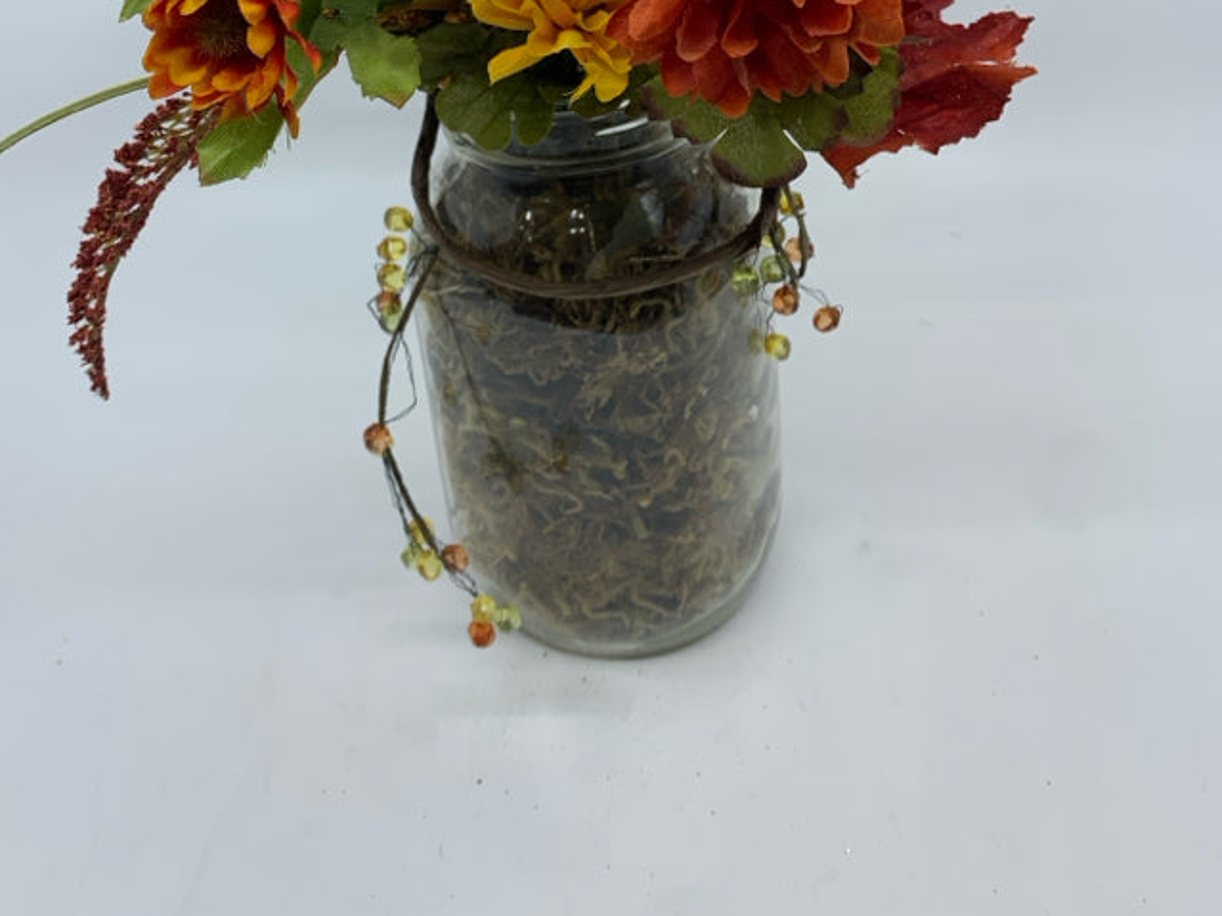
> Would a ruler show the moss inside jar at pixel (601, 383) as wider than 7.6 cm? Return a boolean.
true
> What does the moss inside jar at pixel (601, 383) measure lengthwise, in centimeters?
16.7 cm
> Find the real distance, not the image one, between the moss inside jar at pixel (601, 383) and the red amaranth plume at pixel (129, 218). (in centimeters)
19.3 cm
